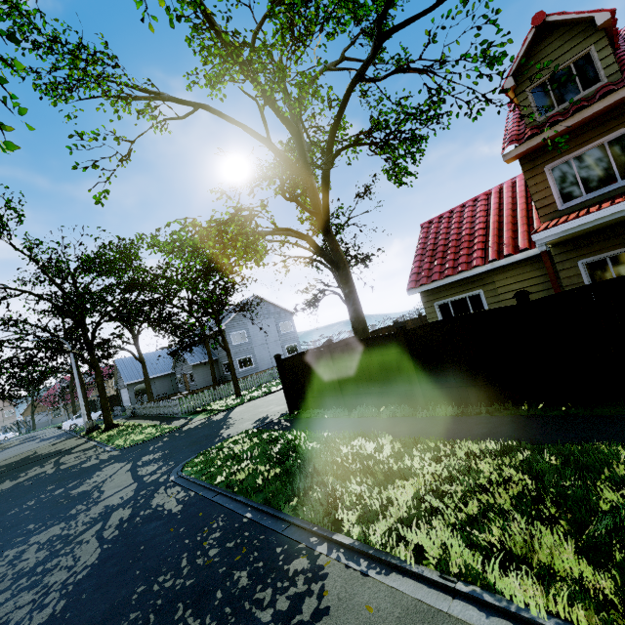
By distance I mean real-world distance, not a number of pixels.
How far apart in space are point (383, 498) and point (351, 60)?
1852cm

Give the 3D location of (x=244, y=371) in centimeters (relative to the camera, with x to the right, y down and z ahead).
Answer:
(-768, 669, 3538)

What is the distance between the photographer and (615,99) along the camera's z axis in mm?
7852

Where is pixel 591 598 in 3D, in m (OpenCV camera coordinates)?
(2.18, 2.23, 2.44)

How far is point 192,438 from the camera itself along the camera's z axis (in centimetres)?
1263

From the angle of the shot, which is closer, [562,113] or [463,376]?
[463,376]

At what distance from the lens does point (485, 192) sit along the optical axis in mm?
13961

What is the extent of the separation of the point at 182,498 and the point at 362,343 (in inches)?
229

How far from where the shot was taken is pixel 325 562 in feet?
12.2

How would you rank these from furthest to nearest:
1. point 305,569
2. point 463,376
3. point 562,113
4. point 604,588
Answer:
point 562,113 → point 463,376 → point 305,569 → point 604,588

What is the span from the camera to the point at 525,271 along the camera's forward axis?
10883 millimetres

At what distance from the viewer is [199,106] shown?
1276 cm

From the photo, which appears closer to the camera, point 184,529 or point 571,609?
point 571,609

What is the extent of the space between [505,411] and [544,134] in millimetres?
8079

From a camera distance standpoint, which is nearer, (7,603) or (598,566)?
(598,566)

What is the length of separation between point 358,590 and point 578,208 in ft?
35.9

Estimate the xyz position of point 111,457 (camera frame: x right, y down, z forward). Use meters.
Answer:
(-8.62, 6.23, 13.43)

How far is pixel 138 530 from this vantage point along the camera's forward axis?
5.84m

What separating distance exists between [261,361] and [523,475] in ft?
113

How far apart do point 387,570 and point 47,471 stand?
58.0 ft

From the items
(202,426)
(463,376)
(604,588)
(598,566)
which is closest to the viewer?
(604,588)

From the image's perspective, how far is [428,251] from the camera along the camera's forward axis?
1427 cm

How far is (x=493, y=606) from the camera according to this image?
8.63ft
